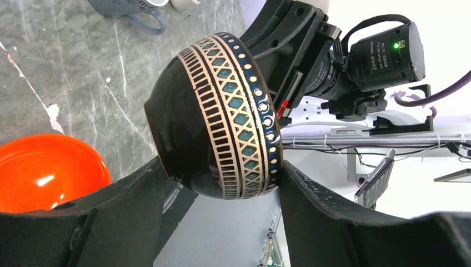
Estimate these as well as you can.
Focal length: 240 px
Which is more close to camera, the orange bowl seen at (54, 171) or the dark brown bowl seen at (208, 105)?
The dark brown bowl
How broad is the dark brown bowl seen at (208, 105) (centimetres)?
Around 6.7 centimetres
